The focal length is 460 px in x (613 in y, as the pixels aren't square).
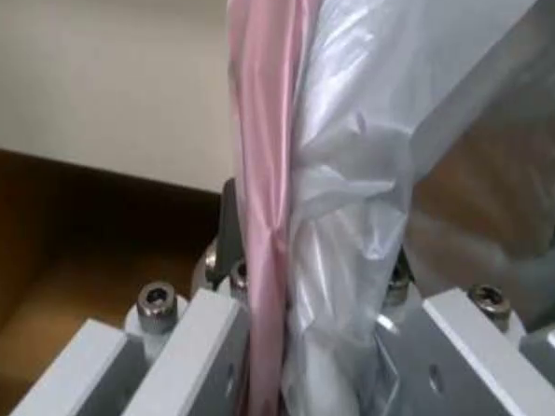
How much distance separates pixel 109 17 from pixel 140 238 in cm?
37.3

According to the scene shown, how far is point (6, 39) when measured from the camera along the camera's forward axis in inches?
12.96

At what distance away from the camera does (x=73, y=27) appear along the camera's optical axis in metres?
0.320

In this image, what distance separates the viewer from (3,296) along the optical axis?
50.9cm

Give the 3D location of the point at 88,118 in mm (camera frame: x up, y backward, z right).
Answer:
(54, -356, -153)

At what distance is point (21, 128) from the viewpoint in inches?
14.41

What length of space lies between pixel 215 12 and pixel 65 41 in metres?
0.118

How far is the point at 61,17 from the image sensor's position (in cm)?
31.7

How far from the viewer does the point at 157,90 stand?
33.8 cm

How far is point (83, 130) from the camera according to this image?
1.184ft

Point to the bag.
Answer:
(437,37)

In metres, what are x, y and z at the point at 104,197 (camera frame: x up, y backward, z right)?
(0.013, -0.700, -0.272)

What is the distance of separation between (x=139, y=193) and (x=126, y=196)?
20 mm

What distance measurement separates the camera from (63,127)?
1.187ft
